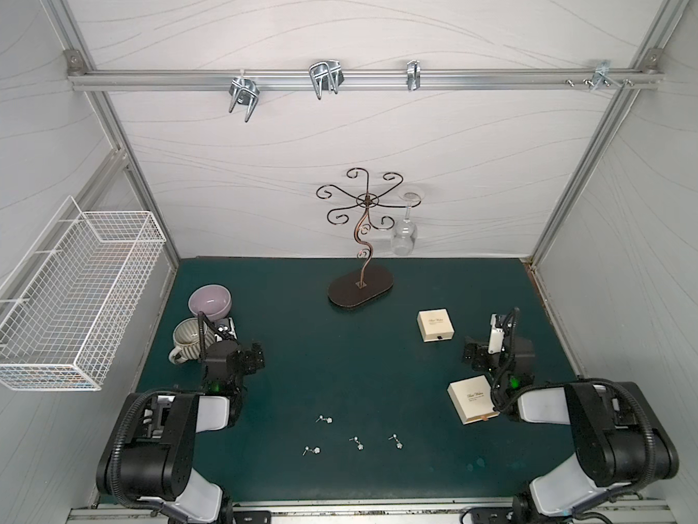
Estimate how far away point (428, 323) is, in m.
1.048
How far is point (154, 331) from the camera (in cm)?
104.3
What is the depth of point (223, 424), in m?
0.670
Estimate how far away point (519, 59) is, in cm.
82.3
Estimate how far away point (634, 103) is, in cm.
86.8
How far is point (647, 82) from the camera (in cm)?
80.9
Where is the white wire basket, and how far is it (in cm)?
(107, 264), 78.3 cm
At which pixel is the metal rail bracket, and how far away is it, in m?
(602, 74), 0.787 m
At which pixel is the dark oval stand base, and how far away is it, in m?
(351, 288), 1.143 m
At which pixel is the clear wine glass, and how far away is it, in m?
(406, 232), 0.983 m
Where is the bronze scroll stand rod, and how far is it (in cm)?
(370, 255), 107.6 cm
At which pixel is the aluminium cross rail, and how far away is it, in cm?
(353, 78), 80.9 cm
